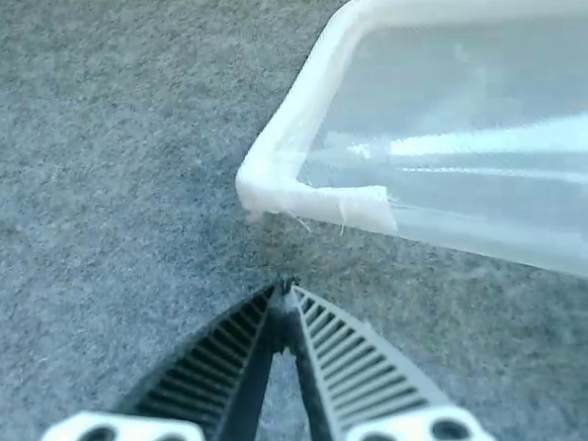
Query: i need the depth for point (x=183, y=15)
Answer in a sentence.
Result: Point (x=183, y=15) lies at roughly 11.2 in from the camera.
Query: i need the depth for point (x=214, y=249)
Answer in a sentence.
Result: Point (x=214, y=249) lies at roughly 7.9 in from the camera.
Query: i need the depth for point (x=33, y=13)
Answer in a sentence.
Result: Point (x=33, y=13) lies at roughly 12.8 in from the camera.
Query: i need the depth for point (x=296, y=400)
Answer in a sentence.
Result: Point (x=296, y=400) lies at roughly 6.4 in from the camera.
Query: i need the depth for point (x=292, y=401)
Answer in a sentence.
Result: Point (x=292, y=401) lies at roughly 6.4 in from the camera.
Query: i need the depth for point (x=319, y=396)
Answer in a sentence.
Result: Point (x=319, y=396) lies at roughly 3.6 in from the camera.
Query: What's the z-distance of point (x=330, y=202) from the camera? Answer in a sentence.
Result: Point (x=330, y=202) sits 7.1 in from the camera.
